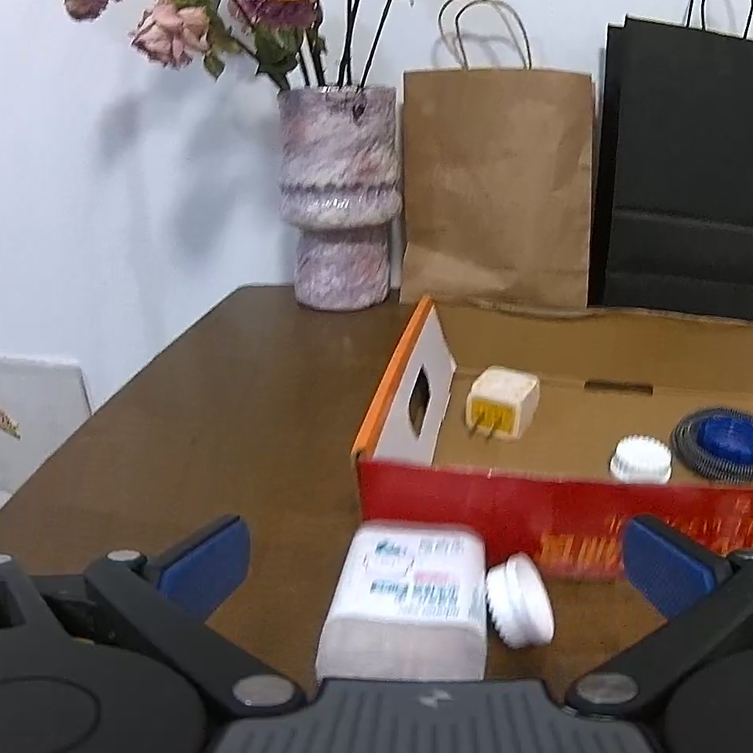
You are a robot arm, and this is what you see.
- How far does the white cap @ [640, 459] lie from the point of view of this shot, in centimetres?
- 36 centimetres
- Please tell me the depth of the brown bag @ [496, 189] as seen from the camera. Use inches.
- 24 inches
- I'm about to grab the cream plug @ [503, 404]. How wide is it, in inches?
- 2 inches
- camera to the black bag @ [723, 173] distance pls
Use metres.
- 0.52 metres
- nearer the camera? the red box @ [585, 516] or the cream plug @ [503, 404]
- The red box
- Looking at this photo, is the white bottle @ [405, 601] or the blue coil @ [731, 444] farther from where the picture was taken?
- The blue coil
